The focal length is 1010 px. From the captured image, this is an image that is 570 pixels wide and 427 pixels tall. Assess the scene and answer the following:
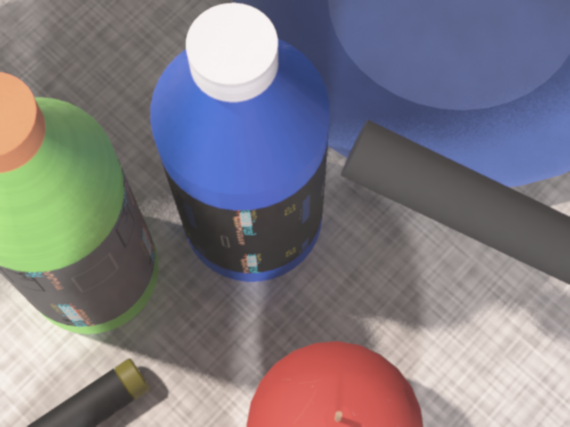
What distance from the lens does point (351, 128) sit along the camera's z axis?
1.601 ft

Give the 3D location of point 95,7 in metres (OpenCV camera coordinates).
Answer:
(-0.099, -0.108, 0.530)

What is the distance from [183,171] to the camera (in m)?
0.37

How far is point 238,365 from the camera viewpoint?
1.530 ft

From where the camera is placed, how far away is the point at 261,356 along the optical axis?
46.8 cm

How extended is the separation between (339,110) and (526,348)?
5.64 inches

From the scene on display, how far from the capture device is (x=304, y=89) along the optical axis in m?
0.36

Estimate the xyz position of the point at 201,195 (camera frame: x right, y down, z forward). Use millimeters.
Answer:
(-31, -7, 378)

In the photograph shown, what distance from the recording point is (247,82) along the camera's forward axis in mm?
327

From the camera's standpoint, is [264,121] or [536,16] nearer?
[264,121]

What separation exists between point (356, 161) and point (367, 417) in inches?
4.23

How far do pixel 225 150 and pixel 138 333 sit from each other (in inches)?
5.79

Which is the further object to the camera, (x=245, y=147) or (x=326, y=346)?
(x=326, y=346)

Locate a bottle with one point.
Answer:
[243,144]

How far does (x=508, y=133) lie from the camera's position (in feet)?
1.61

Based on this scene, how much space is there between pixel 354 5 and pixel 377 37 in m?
0.02

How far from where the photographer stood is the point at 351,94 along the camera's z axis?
501 millimetres

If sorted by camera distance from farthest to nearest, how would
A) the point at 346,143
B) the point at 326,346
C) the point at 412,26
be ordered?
1. the point at 412,26
2. the point at 346,143
3. the point at 326,346
